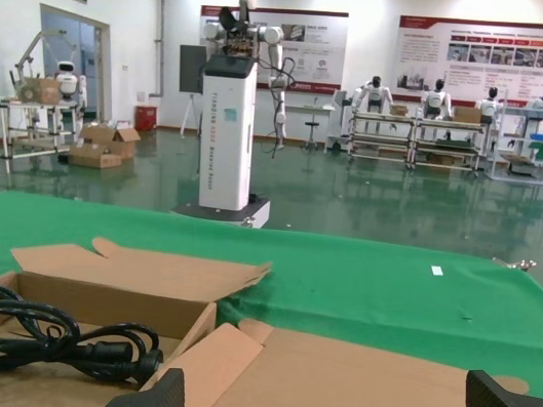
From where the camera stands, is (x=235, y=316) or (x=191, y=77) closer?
(x=235, y=316)

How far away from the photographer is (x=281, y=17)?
637.1cm

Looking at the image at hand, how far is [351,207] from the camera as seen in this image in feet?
12.834

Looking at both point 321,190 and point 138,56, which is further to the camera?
point 138,56

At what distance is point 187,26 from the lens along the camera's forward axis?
679.8 centimetres

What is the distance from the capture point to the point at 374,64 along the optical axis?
630.5 centimetres

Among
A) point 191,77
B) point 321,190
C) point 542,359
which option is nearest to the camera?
point 542,359

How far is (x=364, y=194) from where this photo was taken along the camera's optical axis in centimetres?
437.9

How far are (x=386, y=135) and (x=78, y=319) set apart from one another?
6076 mm

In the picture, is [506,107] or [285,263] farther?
[506,107]

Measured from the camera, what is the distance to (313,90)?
656.7 cm

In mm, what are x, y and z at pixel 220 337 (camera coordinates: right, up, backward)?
(-51, -135, -403)

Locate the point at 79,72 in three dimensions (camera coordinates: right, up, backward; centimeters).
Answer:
(-281.1, 192.8, -607.3)

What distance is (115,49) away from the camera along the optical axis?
6.401 m

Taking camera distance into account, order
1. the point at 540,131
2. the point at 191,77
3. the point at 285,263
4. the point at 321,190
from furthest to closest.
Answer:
the point at 191,77
the point at 540,131
the point at 321,190
the point at 285,263

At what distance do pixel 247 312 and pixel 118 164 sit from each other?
16.078 feet

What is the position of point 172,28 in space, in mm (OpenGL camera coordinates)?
(-1649, 2950, -6895)

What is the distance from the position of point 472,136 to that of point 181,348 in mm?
6176

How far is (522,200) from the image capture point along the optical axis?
178.17 inches

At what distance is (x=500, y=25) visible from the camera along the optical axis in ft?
18.854

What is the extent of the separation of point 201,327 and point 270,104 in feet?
20.308

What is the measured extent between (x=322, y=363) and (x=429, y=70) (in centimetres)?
658.6

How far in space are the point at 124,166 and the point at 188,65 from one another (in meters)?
2.545
